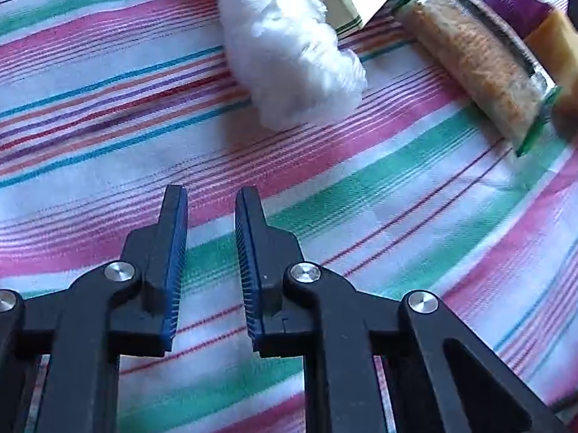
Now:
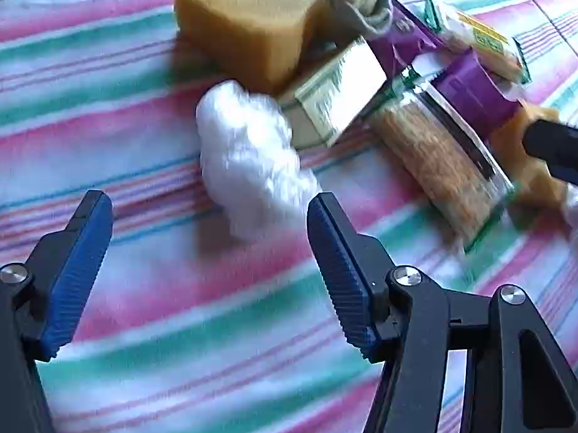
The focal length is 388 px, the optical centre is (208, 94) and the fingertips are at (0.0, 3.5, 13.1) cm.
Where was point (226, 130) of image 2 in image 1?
out of view
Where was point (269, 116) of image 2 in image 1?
out of view
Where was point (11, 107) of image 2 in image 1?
[9, 17]
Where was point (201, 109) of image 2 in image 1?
out of view
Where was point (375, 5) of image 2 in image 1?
out of view
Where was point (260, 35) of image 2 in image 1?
out of view
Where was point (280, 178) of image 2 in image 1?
[319, 52]
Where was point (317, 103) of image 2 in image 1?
out of view
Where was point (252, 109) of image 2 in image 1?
out of view
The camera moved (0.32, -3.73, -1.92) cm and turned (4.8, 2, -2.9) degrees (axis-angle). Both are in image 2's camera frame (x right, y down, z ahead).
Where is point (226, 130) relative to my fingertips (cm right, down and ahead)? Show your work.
Same point in image 1: out of view, so can't triangulate
Estimated depth: about 16.6 cm
Right of the camera = (x - centre x) * depth / focal length = (226 - 208) * 16.6 / 388 = 0.8 cm
Down from the camera = (y - centre y) * depth / focal length = (130 - 94) * 16.6 / 388 = 1.5 cm
Offset = (right, down, depth) - fingertips = (0.8, 1.5, 16.6) - (0.0, 3.5, 13.1) = (0.8, -2.0, 3.5) cm
Between the fingers? no
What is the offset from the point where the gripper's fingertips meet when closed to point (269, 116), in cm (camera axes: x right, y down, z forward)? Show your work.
Same point in image 1: out of view, so can't triangulate
Estimated depth: about 17.6 cm
Right of the camera = (x - centre x) * depth / focal length = (269 - 208) * 17.6 / 388 = 2.8 cm
Down from the camera = (y - centre y) * depth / focal length = (116 - 94) * 17.6 / 388 = 1.0 cm
Offset = (right, down, depth) - fingertips = (2.8, 1.0, 17.6) - (0.0, 3.5, 13.1) = (2.8, -2.5, 4.5) cm
Between the fingers? no
